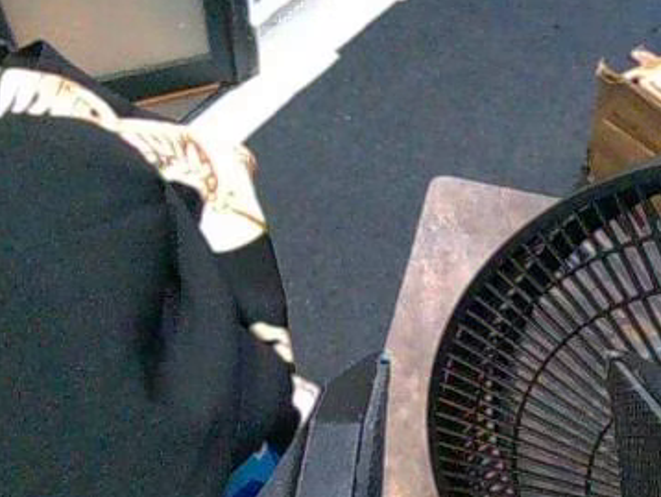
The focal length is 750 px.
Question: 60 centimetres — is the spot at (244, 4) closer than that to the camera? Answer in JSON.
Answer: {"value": false}

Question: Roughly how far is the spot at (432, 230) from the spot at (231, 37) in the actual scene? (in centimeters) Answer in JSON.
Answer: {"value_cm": 42.4}

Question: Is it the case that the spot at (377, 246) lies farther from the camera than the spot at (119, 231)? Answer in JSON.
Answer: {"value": true}

